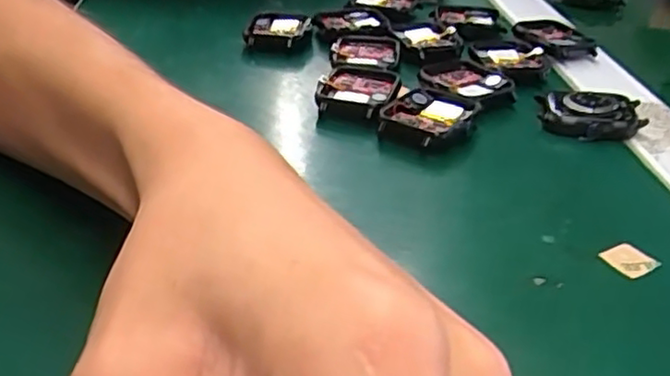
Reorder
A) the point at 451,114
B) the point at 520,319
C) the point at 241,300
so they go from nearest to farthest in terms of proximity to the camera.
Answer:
1. the point at 241,300
2. the point at 520,319
3. the point at 451,114

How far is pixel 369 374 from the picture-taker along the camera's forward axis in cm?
10.1

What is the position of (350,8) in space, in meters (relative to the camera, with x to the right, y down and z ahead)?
(0.010, -0.118, 0.443)

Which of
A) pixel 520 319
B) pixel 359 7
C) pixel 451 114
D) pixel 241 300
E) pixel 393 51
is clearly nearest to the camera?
pixel 241 300

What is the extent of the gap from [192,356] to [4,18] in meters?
0.197

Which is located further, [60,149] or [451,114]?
[451,114]

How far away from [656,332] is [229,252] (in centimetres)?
15.6

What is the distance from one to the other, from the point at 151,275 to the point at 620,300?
16.2cm

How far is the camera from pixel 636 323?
22.1 centimetres

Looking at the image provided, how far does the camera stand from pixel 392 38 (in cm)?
39.1

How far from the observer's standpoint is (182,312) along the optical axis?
0.127 metres

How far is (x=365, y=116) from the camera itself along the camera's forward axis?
31.6 cm

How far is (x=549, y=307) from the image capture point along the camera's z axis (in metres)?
0.223

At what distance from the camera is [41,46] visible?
240 mm

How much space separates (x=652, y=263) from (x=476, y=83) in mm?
141

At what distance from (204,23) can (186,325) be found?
0.347 meters

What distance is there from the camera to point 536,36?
39.6 centimetres

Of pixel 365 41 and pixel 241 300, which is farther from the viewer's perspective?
pixel 365 41

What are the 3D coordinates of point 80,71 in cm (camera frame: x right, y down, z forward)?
(-8.3, -3.8, 22.0)

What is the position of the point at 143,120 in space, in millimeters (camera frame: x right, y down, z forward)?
(-53, -19, 188)

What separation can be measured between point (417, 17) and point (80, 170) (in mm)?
284

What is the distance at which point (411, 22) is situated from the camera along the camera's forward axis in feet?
1.415

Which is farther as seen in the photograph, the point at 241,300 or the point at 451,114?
the point at 451,114
